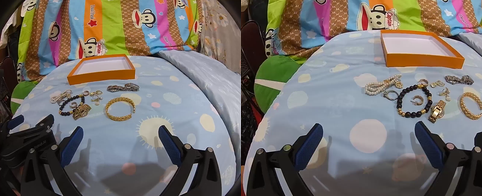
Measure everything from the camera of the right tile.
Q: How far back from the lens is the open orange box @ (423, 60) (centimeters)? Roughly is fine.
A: 21 centimeters
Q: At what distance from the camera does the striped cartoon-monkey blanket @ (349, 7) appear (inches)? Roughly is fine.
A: 18 inches
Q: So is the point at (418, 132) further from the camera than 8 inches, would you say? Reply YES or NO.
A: NO
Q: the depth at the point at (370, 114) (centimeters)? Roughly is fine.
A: 16 centimeters
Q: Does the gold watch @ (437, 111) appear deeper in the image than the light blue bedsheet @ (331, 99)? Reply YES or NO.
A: NO
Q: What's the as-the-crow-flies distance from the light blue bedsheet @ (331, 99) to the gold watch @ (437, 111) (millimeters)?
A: 167 millimeters
